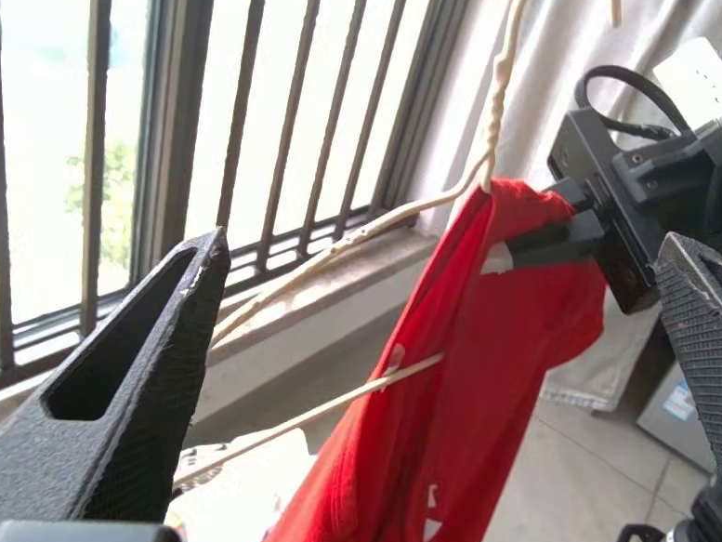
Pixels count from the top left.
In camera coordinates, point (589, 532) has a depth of 136.3 centimetres.
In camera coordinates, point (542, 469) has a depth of 151.3 centimetres.
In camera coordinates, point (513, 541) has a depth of 131.0 centimetres.
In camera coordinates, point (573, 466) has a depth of 153.9 centimetres.
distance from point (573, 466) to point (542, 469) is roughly 9.6 centimetres
